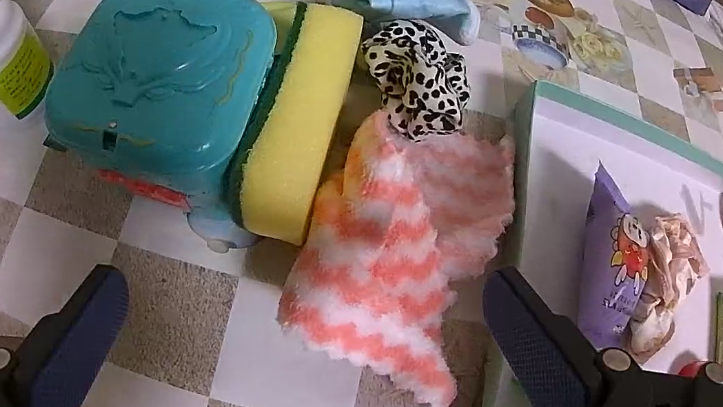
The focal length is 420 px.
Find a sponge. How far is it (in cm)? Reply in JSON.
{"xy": [276, 171], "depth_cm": 14.2}
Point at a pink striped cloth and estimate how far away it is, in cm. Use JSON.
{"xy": [413, 218], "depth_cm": 18.1}
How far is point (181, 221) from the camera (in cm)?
20.6
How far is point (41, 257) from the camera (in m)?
0.191
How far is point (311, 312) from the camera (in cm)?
14.5
